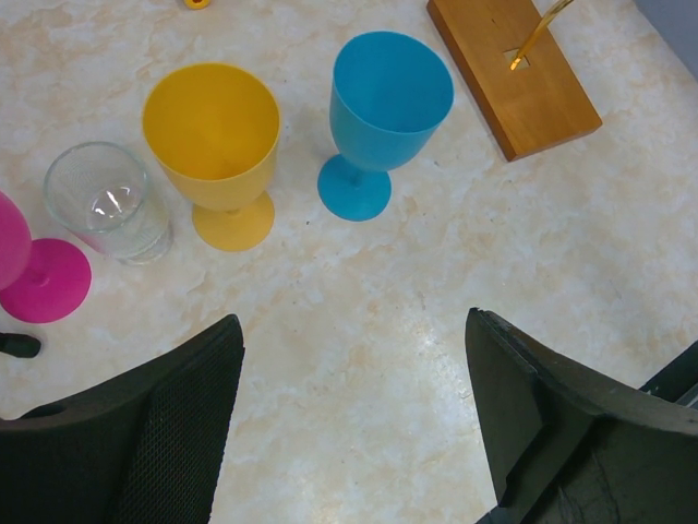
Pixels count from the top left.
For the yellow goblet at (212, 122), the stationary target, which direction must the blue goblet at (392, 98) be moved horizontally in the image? Left
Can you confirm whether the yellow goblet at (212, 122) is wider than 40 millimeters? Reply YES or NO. YES
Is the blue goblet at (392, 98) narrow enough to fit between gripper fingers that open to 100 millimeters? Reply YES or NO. YES
